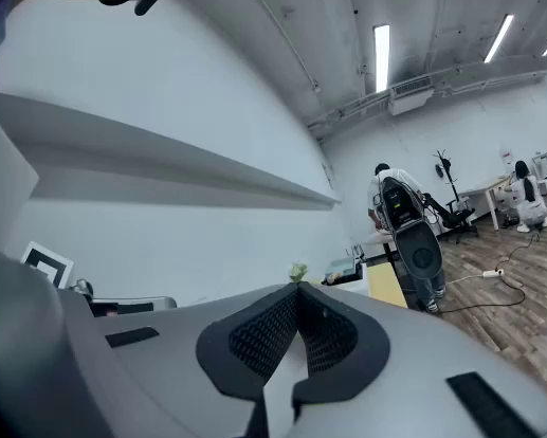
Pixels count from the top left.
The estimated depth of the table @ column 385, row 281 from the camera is 651 millimetres.
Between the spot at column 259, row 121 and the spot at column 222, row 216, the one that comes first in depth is the spot at column 222, row 216.
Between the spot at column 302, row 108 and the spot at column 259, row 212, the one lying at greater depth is the spot at column 302, row 108.
